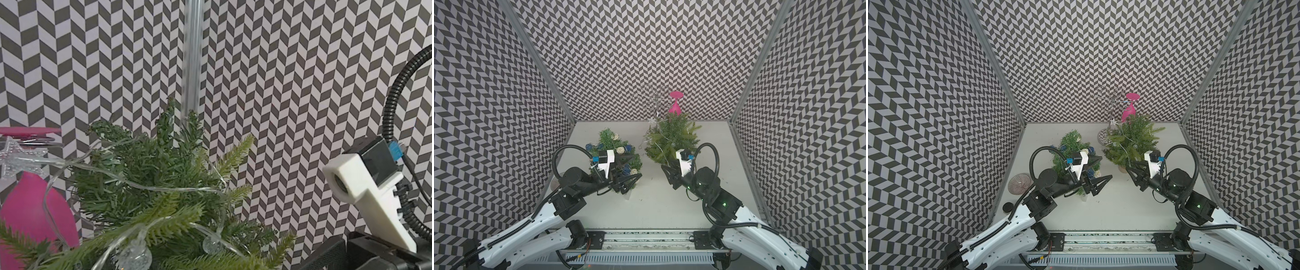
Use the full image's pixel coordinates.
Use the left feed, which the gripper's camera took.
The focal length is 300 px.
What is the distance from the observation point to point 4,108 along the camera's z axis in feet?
1.921

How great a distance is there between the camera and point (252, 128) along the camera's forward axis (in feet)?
2.609

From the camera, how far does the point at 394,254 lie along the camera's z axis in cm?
18.9

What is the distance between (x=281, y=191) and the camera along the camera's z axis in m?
0.767

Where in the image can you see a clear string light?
(133, 260)

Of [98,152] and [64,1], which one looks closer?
[98,152]

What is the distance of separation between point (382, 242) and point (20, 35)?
0.612 m

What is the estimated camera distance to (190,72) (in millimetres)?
871

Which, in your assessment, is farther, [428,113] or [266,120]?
[266,120]

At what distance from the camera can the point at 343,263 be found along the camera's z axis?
8.56 inches

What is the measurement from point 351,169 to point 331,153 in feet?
1.718

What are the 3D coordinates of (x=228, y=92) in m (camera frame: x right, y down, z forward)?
(0.041, -0.101, 0.823)

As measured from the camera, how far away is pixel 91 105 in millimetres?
694

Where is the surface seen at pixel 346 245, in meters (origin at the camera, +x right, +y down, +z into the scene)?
(0.108, 0.086, 0.229)

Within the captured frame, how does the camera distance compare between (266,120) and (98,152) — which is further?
(266,120)

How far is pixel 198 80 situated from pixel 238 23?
180 mm

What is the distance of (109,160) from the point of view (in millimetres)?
280

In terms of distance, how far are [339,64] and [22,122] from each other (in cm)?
61.3
